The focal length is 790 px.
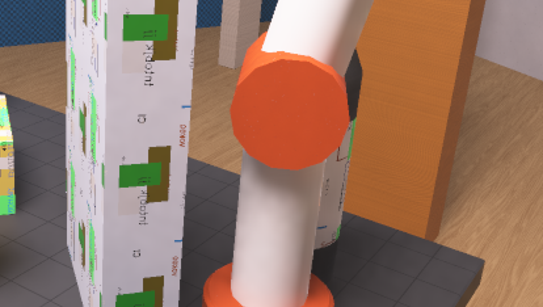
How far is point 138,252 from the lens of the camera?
0.525 m

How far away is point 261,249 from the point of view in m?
0.561

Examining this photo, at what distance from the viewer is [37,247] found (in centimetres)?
69.1

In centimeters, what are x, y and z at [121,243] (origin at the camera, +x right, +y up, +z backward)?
(-9.9, -5.9, -51.8)

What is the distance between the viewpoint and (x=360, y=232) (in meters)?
0.776

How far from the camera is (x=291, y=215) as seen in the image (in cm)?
54.9

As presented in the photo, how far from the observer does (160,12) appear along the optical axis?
46.1 cm

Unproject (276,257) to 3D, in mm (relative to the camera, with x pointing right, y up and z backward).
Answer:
(3, -73, -562)

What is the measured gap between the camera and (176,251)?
1.758 ft

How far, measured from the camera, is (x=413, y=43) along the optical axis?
1923 mm

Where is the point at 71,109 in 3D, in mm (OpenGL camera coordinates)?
(-159, 35, -620)

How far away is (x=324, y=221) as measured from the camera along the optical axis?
653 millimetres
